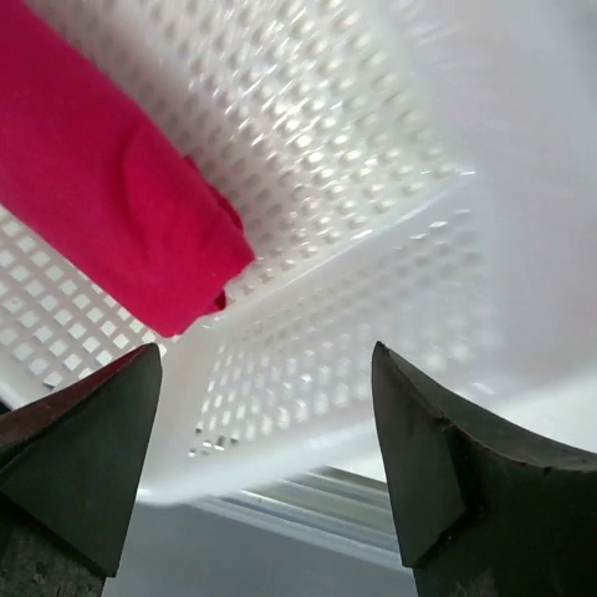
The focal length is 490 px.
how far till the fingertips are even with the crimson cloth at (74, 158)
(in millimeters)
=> ~100 millimetres
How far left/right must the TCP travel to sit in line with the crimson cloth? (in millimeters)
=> 86 millimetres to the left
